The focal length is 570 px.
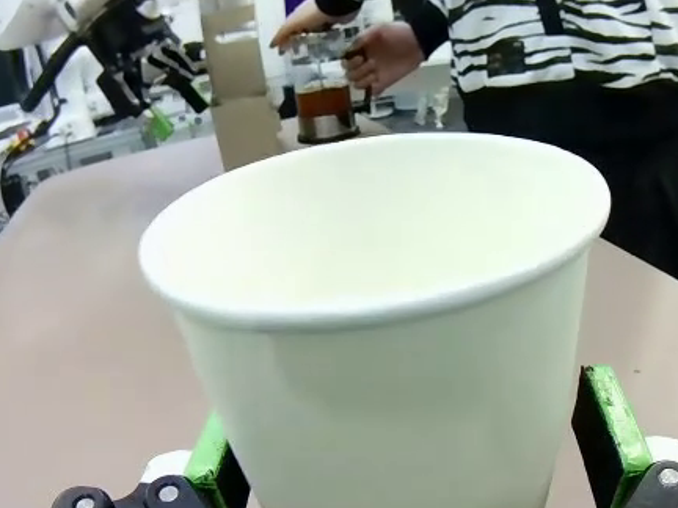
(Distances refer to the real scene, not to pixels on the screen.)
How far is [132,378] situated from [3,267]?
345 mm

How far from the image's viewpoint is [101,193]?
79.2 centimetres

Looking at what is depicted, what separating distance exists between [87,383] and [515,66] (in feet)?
1.642

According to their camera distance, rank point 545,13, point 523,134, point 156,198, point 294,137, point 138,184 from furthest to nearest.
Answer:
point 294,137, point 138,184, point 156,198, point 523,134, point 545,13

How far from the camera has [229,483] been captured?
11.0cm

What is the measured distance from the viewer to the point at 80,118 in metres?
2.140

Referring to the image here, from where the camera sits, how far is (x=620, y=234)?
0.566m

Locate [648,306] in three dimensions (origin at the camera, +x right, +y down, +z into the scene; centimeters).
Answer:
(20.3, 3.6, 33.6)

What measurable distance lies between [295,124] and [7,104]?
2.589m

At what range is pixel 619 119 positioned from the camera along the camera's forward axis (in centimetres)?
52.3

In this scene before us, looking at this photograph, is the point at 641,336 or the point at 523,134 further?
the point at 523,134

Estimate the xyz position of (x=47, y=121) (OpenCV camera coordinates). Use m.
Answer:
(-1.477, -0.652, 2.576)

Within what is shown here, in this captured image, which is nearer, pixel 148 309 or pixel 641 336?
pixel 641 336

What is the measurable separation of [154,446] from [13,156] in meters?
2.285

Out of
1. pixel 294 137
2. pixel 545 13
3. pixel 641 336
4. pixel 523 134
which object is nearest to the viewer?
pixel 641 336

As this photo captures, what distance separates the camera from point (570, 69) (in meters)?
0.524

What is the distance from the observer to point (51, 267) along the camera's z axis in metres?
0.560

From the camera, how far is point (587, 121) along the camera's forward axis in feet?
1.757

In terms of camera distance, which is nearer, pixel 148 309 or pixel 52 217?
pixel 148 309

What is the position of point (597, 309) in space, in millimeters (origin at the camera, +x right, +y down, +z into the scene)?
(167, 37, 344)

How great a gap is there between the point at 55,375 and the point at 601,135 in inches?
21.29

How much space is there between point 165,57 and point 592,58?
485 millimetres

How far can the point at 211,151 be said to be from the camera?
3.006 ft
